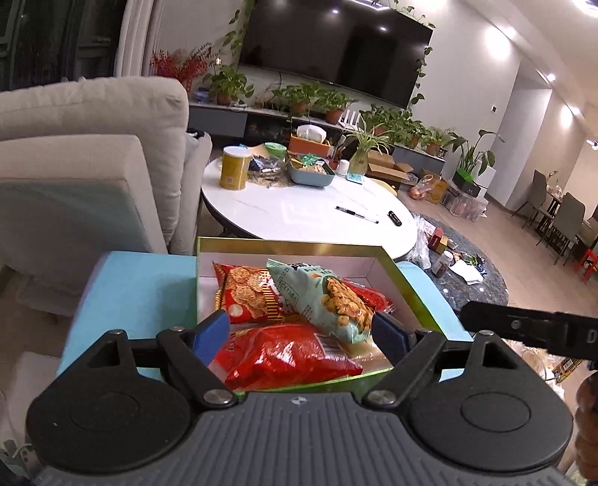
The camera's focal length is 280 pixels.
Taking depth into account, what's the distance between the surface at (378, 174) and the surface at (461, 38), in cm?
194 cm
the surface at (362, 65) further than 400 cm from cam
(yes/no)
no
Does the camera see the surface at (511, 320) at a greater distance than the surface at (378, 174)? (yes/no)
no
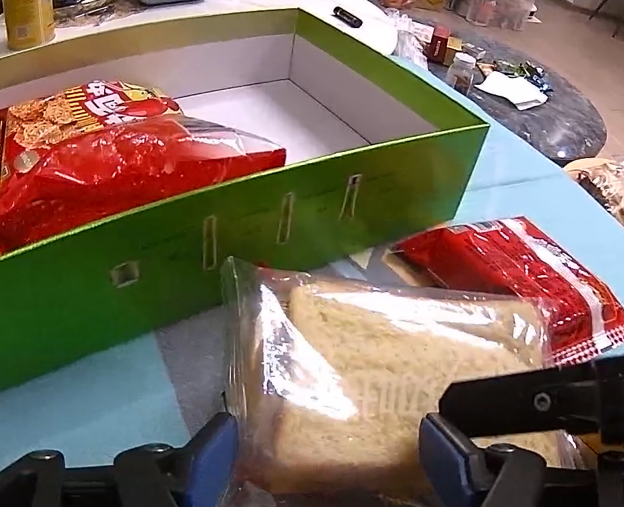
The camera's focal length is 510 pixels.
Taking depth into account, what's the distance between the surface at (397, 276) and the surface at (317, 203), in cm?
7 cm
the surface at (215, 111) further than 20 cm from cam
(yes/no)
yes
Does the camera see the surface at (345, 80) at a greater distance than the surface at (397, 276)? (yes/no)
yes
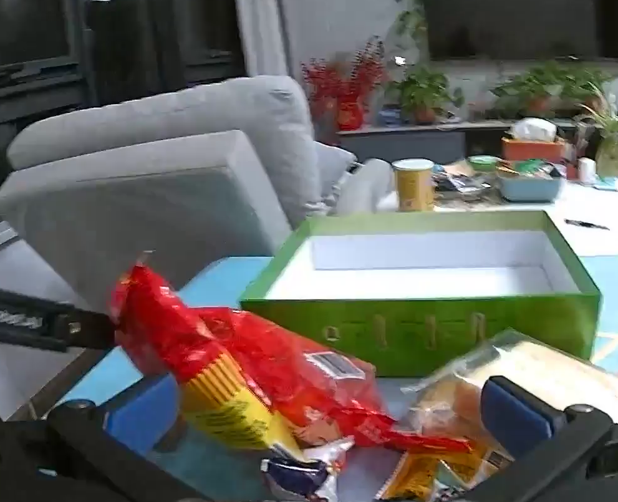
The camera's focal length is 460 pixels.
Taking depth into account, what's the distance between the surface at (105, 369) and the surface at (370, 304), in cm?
27 cm
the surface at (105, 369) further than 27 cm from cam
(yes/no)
yes
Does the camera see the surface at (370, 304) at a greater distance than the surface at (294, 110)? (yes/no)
no
